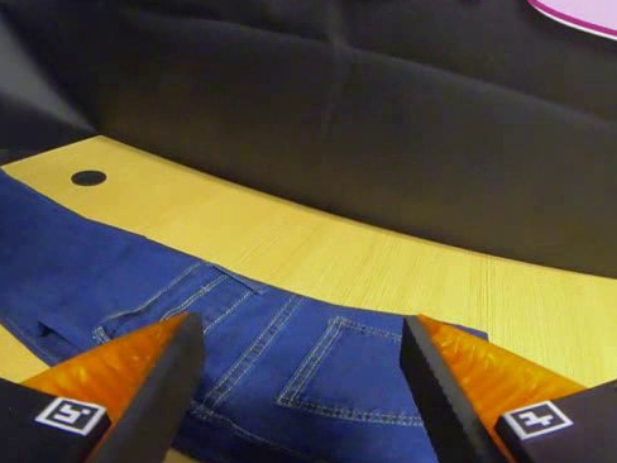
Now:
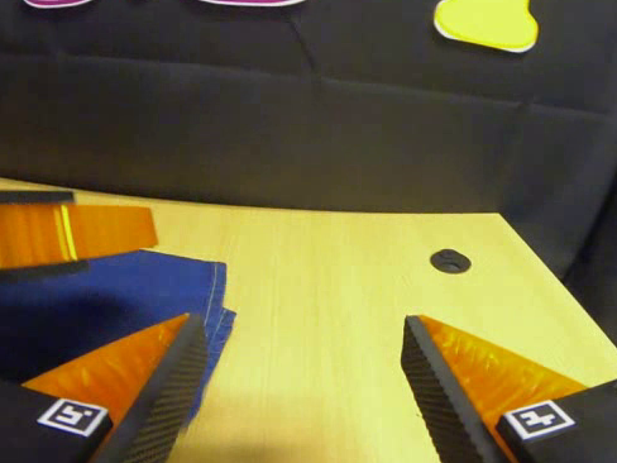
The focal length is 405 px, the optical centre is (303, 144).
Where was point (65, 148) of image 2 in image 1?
[310, 157]
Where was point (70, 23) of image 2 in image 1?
[365, 7]
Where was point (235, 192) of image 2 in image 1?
[501, 241]
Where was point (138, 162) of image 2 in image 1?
[403, 189]
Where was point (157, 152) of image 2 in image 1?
[433, 182]
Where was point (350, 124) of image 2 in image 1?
out of view
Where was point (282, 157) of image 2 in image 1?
[570, 211]
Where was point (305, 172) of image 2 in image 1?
[583, 231]
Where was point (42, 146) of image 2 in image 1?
[280, 148]
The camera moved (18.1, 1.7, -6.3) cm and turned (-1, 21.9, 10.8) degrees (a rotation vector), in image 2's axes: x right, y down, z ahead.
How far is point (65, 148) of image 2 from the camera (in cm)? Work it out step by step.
In image 1: (310, 157)
Lens distortion: too large to triangulate
Depth by eye ≈ 52.5 cm
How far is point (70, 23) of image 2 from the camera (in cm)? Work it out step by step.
In image 1: (365, 7)
Lens distortion: too large to triangulate
Depth by eye ≈ 42.0 cm
